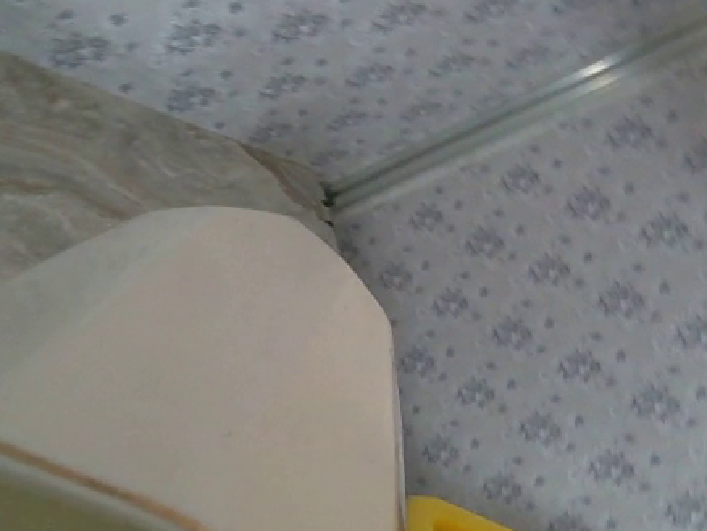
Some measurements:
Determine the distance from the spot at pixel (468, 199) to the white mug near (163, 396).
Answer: It comes to 75.9 cm.
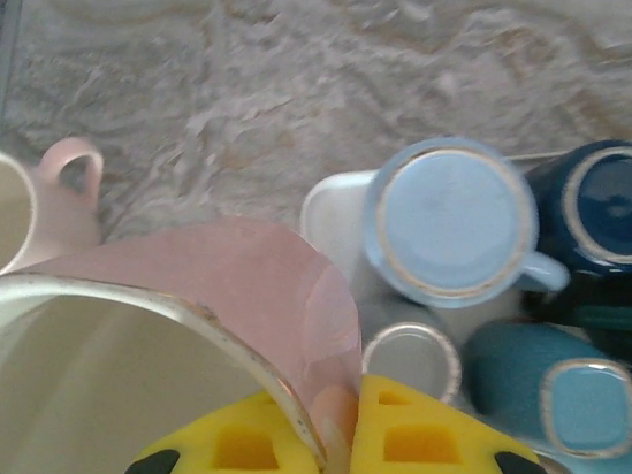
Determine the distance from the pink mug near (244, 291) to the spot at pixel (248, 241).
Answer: It comes to 2.9 cm.
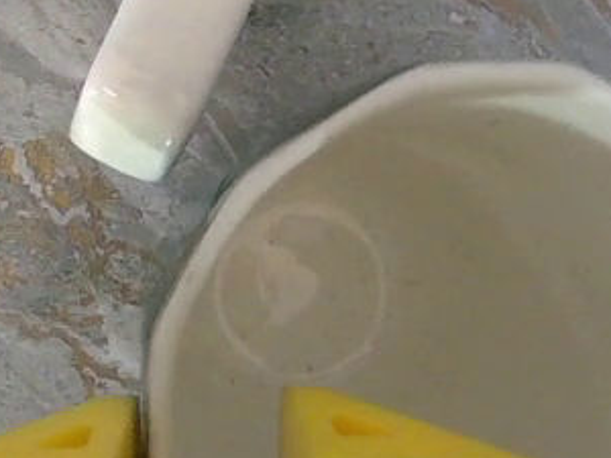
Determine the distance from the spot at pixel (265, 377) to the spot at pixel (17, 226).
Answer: It comes to 7.1 cm.
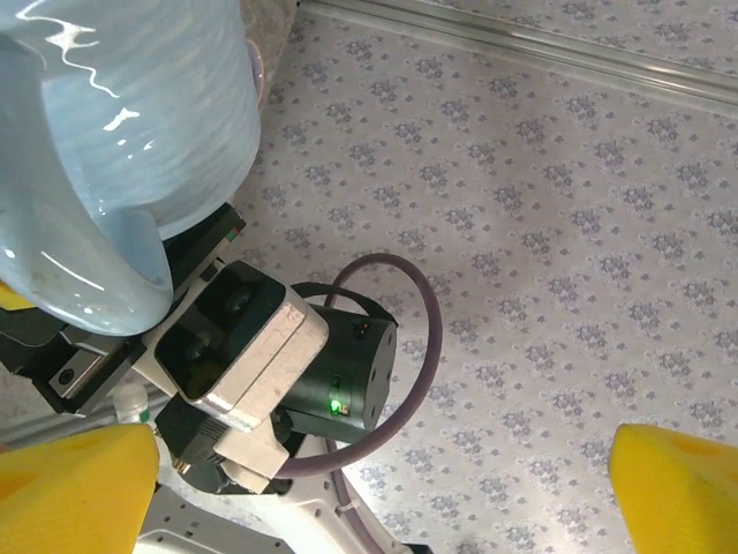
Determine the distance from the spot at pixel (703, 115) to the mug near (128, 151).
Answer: It comes to 86.9 cm.
